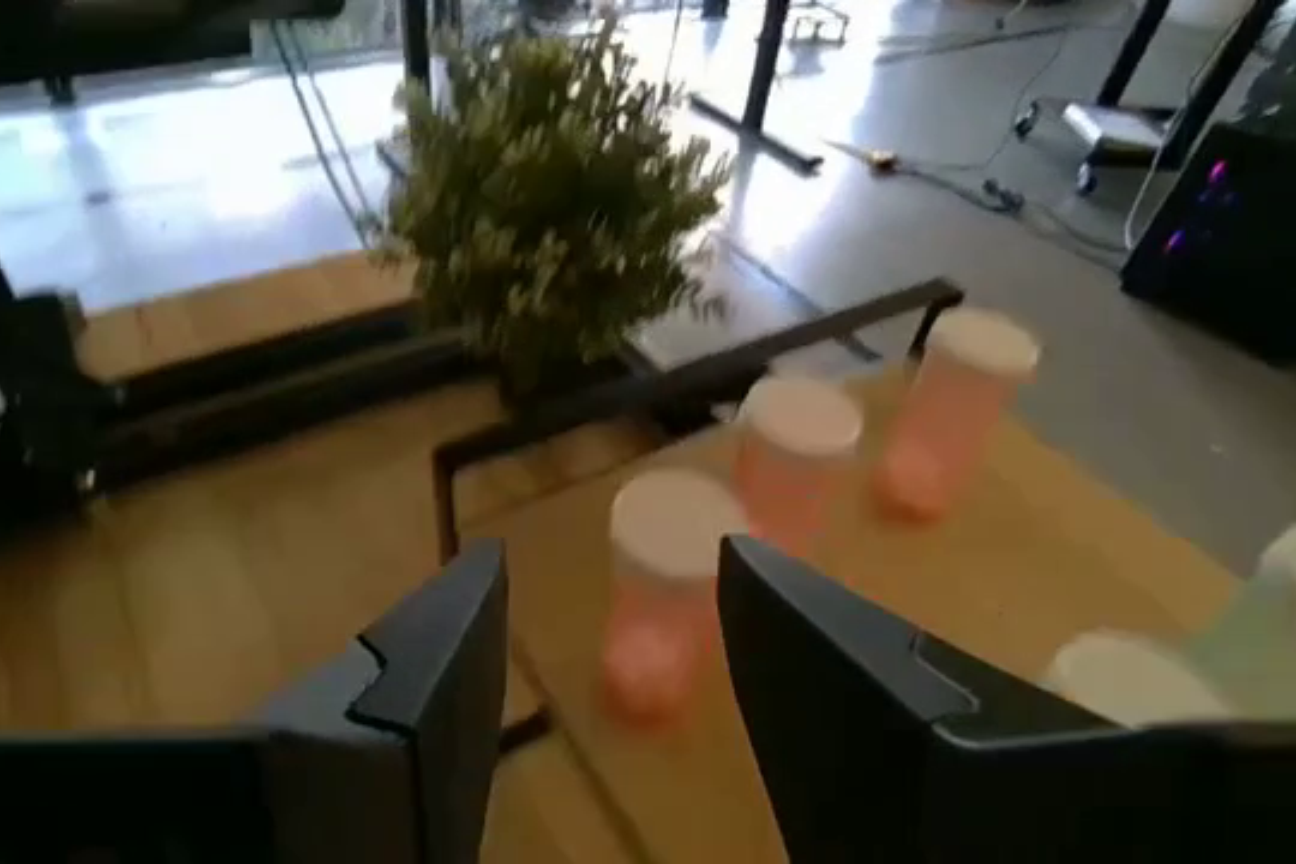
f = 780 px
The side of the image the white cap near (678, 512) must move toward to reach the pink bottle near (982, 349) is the right.
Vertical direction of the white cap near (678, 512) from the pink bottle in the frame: down
